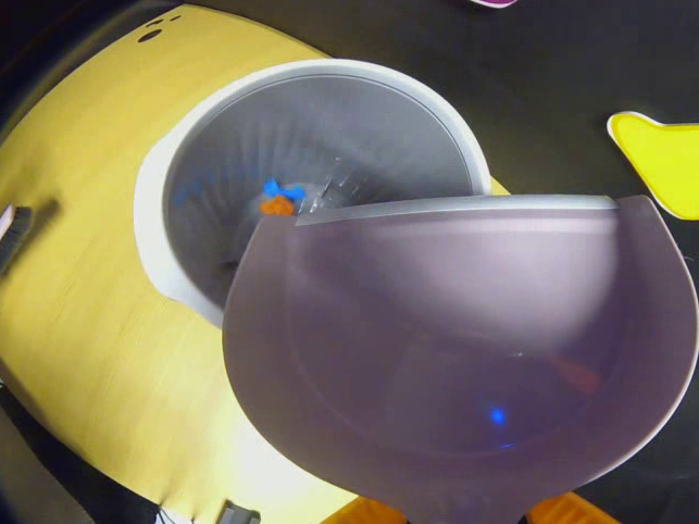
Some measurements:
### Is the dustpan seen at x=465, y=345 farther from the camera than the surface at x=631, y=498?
no

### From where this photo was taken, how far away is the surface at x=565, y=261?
approximately 14.4 centimetres

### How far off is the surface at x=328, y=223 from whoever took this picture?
approximately 19.0 centimetres

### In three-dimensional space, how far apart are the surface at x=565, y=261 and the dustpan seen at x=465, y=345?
approximately 6.9 centimetres

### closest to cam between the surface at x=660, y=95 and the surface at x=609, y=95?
the surface at x=660, y=95

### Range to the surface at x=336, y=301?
approximately 18.3 centimetres

